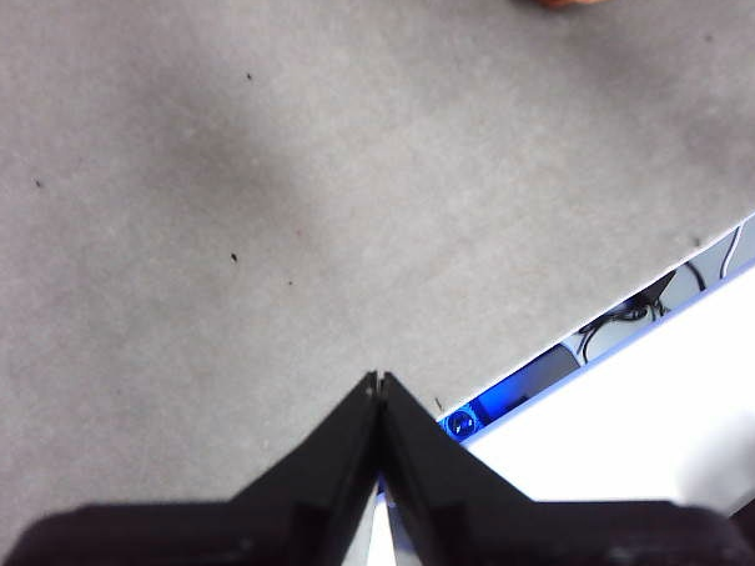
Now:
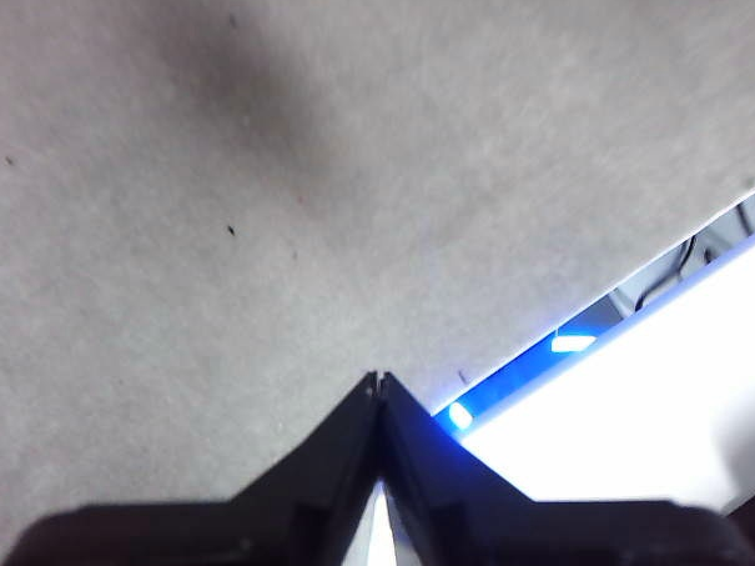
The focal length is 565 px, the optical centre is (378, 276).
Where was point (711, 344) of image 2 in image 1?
[666, 385]
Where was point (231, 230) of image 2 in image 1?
[234, 257]
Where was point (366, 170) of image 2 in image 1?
[359, 211]
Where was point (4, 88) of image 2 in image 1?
[39, 120]
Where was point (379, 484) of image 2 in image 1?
moved
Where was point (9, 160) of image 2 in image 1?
[38, 183]
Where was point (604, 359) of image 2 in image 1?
[569, 394]
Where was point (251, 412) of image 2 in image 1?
[240, 427]
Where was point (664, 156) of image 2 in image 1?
[622, 214]
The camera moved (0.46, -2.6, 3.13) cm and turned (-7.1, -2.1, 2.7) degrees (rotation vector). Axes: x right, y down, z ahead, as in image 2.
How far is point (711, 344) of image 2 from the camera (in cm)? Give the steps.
In image 1: (666, 385)
Lens distortion: small
Without the rotation = (666, 385) rotated by (7.1, 2.1, -2.7) degrees = (691, 301)
Parallax in y = 301 - 344 = -43 px
Pixels from centre = 301 - 276 = 25 px
Depth = (focal length * move down - pixels from centre * move ahead) / parallax = (565 * (-2.6) - 25 * 3.13) / (-43) = (-1469 - 78.25) / (-43) = -1547.25 / (-43) = 36.0 cm
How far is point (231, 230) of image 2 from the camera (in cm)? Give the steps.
In image 1: (234, 257)
Lens distortion: small
Without the rotation = (234, 257) rotated by (7.1, 2.1, -2.7) degrees = (252, 193)
Parallax in y = 193 - 230 = -37 px
Pixels from centre = 193 - 276 = -83 px
Depth = (focal length * move down - pixels from centre * move ahead) / parallax = (565 * (-2.6) - (-83) * 3.13) / (-37) = (-1469 - (-259.79)) / (-37) = -1209.21 / (-37) = 32.7 cm
